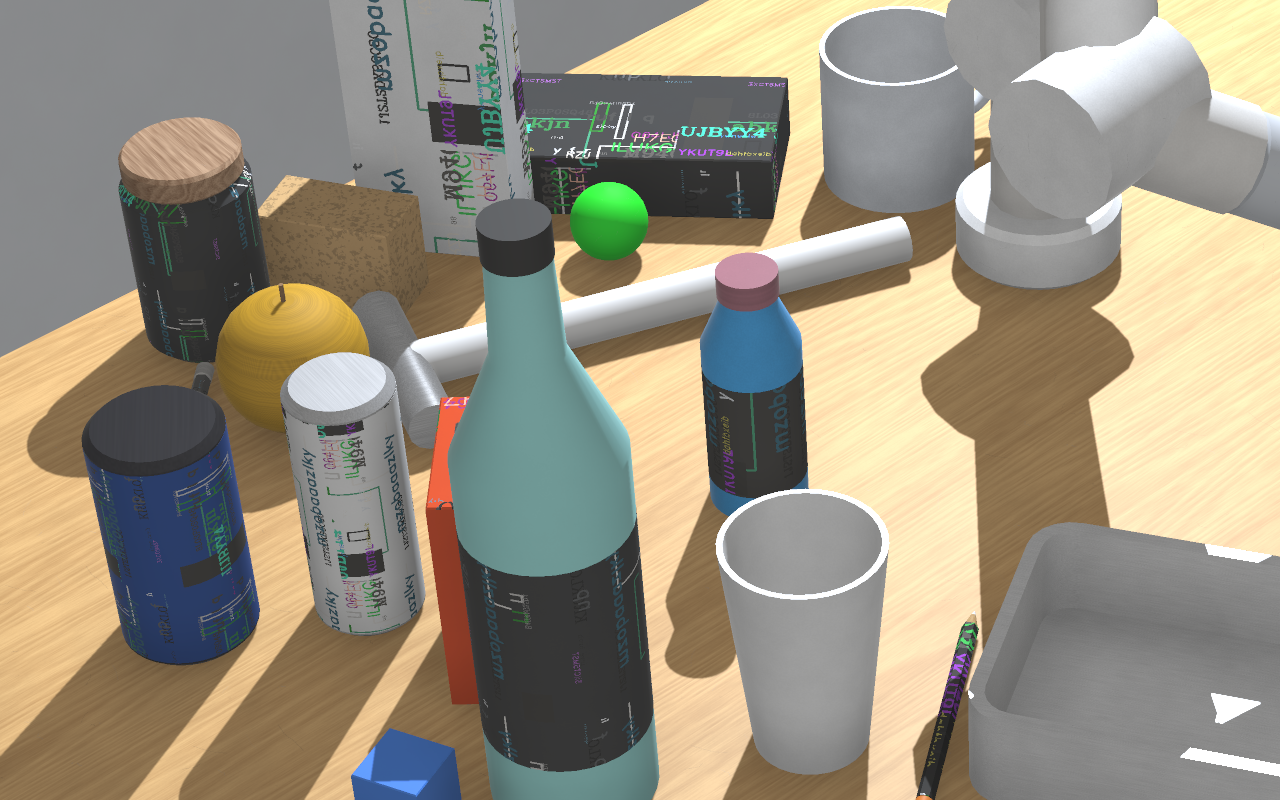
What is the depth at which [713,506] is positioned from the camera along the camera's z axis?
5.268 feet

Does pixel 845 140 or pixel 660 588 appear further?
pixel 845 140

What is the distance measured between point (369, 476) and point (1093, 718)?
13.59 inches

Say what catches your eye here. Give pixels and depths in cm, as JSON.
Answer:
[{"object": "can", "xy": [353, 493], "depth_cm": 148.9}, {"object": "hammer", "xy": [606, 313], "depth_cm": 170.6}]

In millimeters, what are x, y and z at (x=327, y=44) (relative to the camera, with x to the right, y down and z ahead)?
(-195, -222, 2038)

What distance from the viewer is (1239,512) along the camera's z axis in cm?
157.5

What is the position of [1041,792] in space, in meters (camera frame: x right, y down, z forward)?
(0.174, 0.170, 1.413)

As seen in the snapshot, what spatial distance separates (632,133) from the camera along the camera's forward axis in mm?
1812

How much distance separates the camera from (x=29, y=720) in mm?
1514

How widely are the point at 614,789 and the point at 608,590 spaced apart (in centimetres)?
11.0

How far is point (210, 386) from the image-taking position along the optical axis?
5.625 ft

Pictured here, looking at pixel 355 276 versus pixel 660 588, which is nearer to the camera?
pixel 660 588

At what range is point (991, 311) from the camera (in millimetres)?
1721

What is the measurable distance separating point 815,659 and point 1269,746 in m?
0.211

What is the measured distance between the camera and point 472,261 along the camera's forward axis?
1.791 m

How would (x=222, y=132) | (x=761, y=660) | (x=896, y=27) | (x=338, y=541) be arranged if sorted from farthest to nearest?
(x=896, y=27) > (x=222, y=132) > (x=338, y=541) > (x=761, y=660)

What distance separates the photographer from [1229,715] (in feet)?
4.781

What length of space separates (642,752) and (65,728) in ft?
0.920
